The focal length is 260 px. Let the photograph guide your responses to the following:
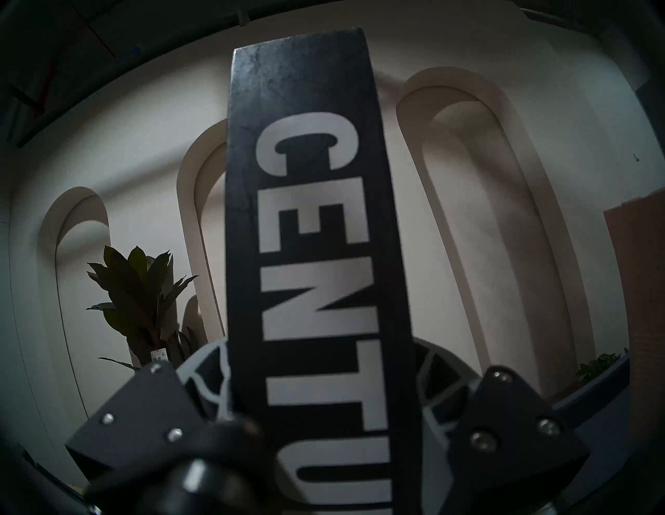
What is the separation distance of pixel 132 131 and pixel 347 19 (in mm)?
1602

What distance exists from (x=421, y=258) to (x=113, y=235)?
172.6 cm

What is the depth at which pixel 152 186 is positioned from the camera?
134.3 cm

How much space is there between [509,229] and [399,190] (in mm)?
775

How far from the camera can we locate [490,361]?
4.457 ft

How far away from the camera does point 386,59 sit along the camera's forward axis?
4.622 feet

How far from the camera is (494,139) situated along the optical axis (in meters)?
1.528

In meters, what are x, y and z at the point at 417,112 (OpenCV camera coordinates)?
(0.585, -0.957, 1.565)

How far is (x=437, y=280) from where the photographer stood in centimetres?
124.0

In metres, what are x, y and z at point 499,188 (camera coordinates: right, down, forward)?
(1.078, -0.434, 1.484)

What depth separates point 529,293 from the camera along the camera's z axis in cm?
139.8

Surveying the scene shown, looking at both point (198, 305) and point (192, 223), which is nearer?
point (198, 305)

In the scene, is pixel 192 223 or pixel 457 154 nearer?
pixel 192 223

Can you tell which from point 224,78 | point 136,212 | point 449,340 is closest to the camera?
point 449,340

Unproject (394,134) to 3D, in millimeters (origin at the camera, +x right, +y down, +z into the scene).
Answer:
(361, -680, 1342)

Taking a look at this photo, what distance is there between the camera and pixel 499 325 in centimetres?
138.2

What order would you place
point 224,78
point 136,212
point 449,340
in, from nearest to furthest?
point 449,340 → point 136,212 → point 224,78

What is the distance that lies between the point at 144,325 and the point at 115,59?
6.696 ft

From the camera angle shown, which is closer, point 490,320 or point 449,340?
point 449,340

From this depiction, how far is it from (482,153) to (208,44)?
6.520 ft

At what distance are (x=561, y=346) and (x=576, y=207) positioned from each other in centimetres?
86.9

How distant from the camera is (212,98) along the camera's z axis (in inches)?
55.28

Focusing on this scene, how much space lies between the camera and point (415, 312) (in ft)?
4.022
